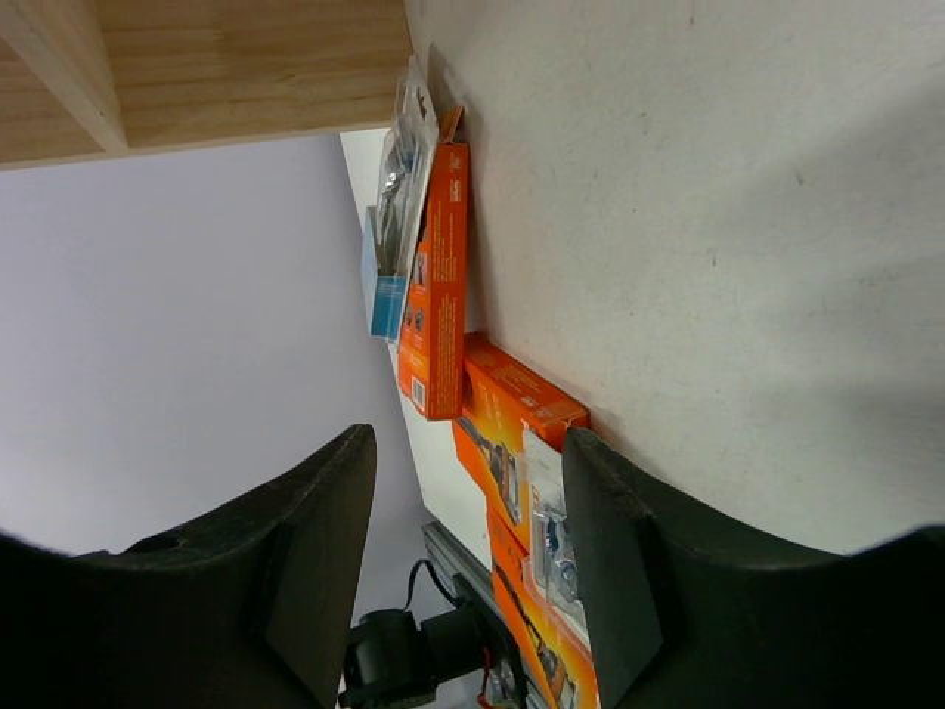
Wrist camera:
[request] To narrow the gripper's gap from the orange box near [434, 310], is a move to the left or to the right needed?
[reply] left
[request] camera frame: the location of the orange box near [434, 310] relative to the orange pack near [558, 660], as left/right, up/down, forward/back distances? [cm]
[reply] left 7.3 cm, then up 20.3 cm, then forward 3.5 cm
